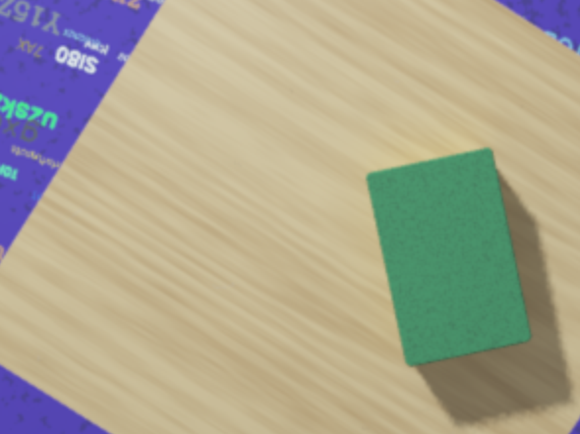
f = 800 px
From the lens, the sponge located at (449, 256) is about 39.5 centimetres away.
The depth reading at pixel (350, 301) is 43.1 centimetres.
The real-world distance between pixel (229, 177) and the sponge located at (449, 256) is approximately 12.6 centimetres.
